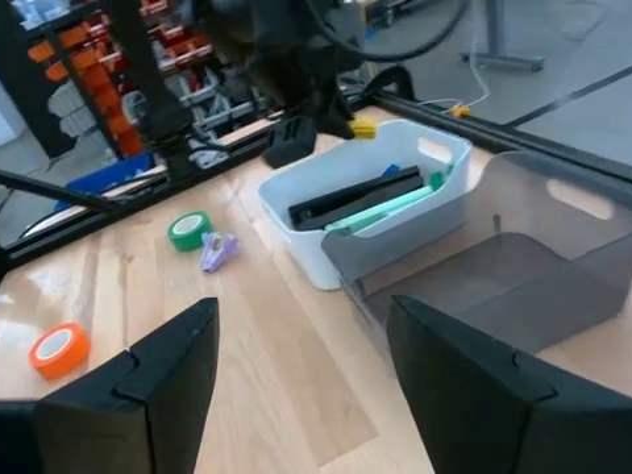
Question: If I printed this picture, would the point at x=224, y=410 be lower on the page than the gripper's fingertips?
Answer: Yes.

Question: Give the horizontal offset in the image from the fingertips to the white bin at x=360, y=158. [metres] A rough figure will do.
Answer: Right: 0.11 m.

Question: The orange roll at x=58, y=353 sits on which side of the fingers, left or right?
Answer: Left.

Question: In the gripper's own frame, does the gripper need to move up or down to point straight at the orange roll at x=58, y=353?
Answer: Down.

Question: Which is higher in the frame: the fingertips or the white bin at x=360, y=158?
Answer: The white bin at x=360, y=158.

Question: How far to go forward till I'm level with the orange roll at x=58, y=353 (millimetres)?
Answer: 293 mm.

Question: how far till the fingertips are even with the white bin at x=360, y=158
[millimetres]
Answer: 415 mm.

